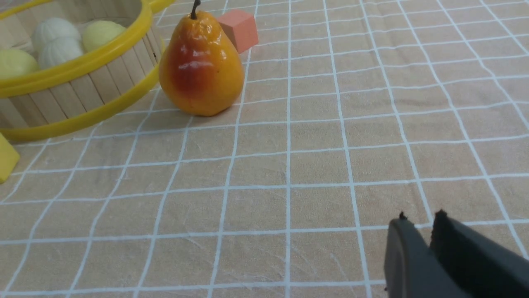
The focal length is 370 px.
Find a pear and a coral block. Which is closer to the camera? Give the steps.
Pear: pixel (201, 66), depth ≈ 32.1 cm
Coral block: pixel (240, 30), depth ≈ 43.3 cm
Compare the depths: 32.1 < 43.3
Answer: pear
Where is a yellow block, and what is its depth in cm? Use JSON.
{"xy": [6, 159], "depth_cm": 33.9}
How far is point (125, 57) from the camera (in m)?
0.372
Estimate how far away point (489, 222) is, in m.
0.239
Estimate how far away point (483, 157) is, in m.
0.280
